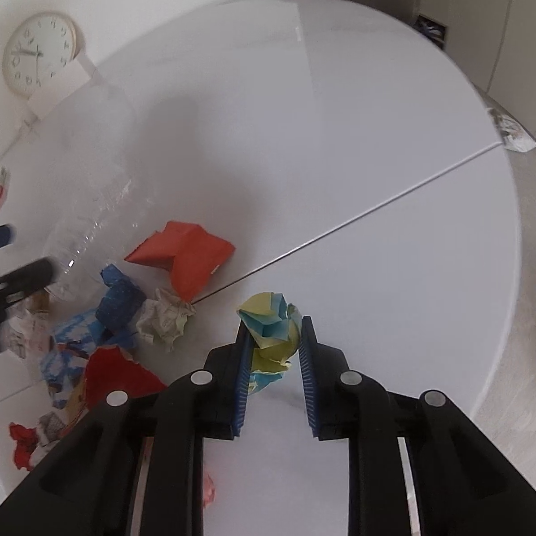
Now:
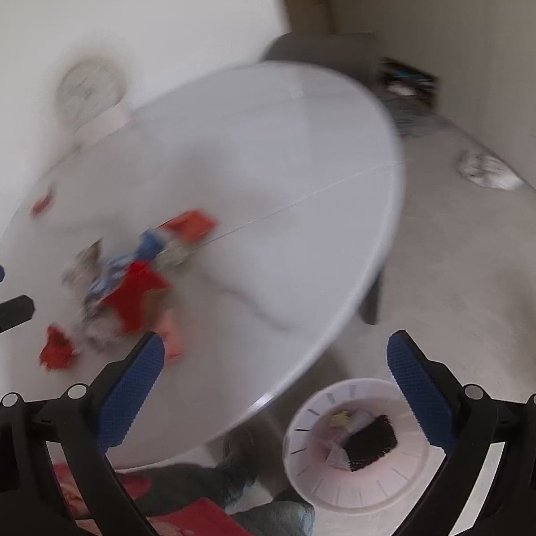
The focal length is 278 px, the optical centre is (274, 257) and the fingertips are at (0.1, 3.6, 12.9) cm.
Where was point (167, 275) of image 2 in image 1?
[157, 359]
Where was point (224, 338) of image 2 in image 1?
[277, 468]
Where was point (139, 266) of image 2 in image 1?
[107, 353]
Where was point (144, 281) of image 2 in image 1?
[119, 376]
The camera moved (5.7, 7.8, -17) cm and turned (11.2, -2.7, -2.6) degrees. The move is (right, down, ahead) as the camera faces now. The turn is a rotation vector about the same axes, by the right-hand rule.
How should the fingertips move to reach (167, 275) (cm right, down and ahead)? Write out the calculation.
In image 1: (157, 359)
Lens distortion: large, but it mostly cancels out here
With the camera's turn undone = (157, 359) rotated by (-11.2, 2.7, 2.6) degrees = (156, 418)
Shift in y = 418 - 275 = 143 px
Pixels from centre = 418 - 257 = 161 px
Depth = (focal length * move down - pixels from centre * move ahead) / shift = (278 * 7.8 - 161 * (-17)) / 143 = (2168.4 - (-2737)) / 143 = 4905.4 / 143 = 34.3 cm
Right of the camera ~ -14.0 cm
Down from the camera ~ 2.4 cm
From the fingertips = (right, down, depth) - fingertips = (-14.0, 2.4, 34.3) - (0.1, 3.6, 12.9) = (-14.1, -1.2, 21.4) cm
If I closed now, would that point be between the fingertips? no
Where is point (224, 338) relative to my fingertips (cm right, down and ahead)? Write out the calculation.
In image 1: (277, 468)
Lens distortion: too large to triangulate
Depth by eye ~ 28.0 cm
Right of the camera ~ -5.3 cm
Down from the camera ~ 8.5 cm
From the fingertips = (right, down, depth) - fingertips = (-5.3, 8.5, 28.0) - (0.1, 3.6, 12.9) = (-5.4, 4.9, 15.1) cm
If I closed now, would that point be between the fingertips? no
